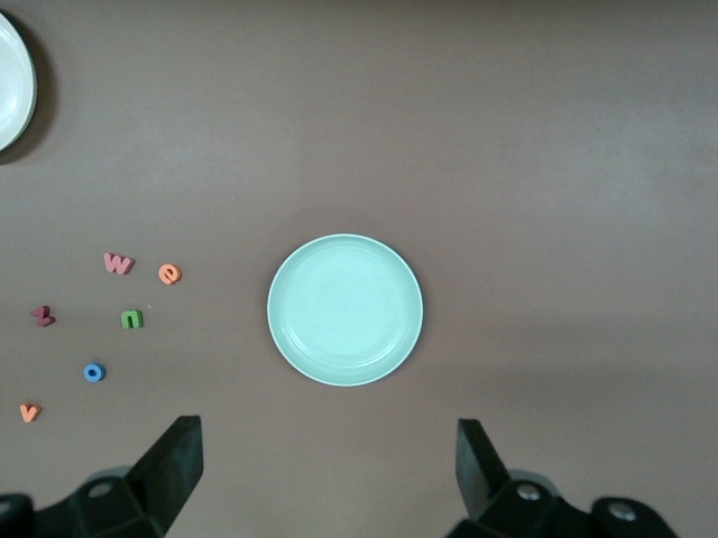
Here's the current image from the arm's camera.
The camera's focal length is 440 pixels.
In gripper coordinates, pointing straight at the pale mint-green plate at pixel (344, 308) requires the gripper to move down.
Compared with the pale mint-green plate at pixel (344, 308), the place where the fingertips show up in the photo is lower.
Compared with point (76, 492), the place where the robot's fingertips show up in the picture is higher.
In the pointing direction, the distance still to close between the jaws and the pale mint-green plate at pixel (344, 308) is 40.7 cm.
